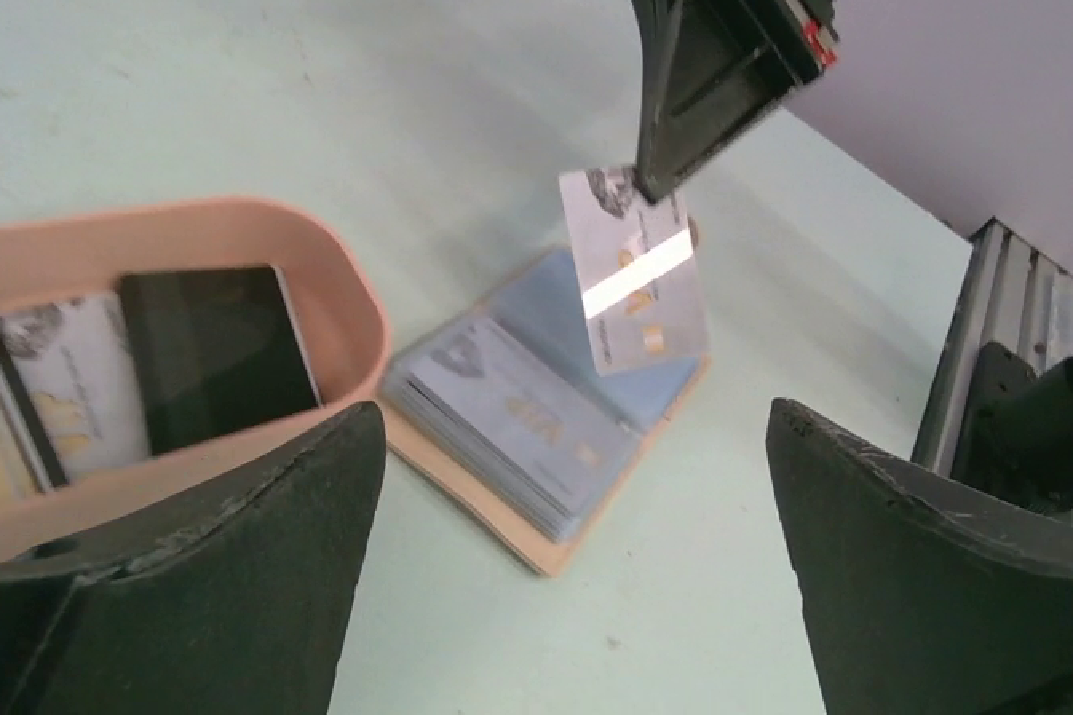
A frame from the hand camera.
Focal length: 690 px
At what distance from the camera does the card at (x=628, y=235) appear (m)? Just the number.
0.290
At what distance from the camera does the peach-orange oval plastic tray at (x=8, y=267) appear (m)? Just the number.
0.227
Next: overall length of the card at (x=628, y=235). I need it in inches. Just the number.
3.3
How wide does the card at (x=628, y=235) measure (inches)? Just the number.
2.0
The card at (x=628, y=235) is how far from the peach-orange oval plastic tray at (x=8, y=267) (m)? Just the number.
0.221
